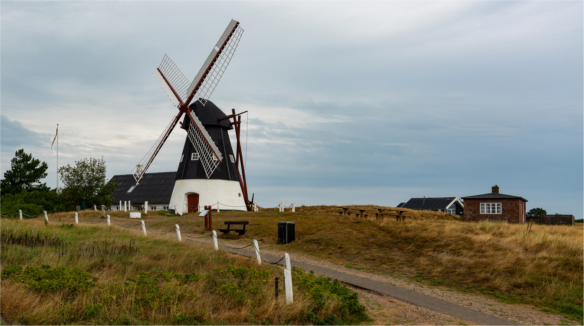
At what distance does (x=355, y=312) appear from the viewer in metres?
8.63

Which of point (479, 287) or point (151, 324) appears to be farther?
point (479, 287)

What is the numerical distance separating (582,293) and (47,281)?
45.1 feet

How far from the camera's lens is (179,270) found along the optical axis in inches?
440

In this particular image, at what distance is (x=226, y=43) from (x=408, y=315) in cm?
2859

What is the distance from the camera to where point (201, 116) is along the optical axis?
114 ft

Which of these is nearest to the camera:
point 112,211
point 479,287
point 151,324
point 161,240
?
point 151,324

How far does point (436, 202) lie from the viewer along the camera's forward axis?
5412cm

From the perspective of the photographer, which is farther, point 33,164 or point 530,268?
point 33,164

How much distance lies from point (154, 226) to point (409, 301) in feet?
64.7

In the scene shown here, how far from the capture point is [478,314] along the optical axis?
9.13 m

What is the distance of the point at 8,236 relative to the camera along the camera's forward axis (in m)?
15.0

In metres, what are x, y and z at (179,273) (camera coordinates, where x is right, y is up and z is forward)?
(-3.03, -2.96, 10.18)

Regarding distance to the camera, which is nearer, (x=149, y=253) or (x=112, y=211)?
(x=149, y=253)

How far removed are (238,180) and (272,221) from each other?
10.9 meters

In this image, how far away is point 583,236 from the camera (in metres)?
18.5

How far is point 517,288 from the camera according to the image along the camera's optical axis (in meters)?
11.4

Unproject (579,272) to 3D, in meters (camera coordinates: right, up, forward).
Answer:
(9.17, -3.50, 12.07)

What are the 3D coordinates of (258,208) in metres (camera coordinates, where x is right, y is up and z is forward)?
(-3.42, -4.71, 38.94)

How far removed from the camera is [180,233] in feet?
66.0

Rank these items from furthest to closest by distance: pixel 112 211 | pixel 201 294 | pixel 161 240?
pixel 112 211 → pixel 161 240 → pixel 201 294

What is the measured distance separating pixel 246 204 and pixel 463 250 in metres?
24.1

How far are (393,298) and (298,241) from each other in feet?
30.2
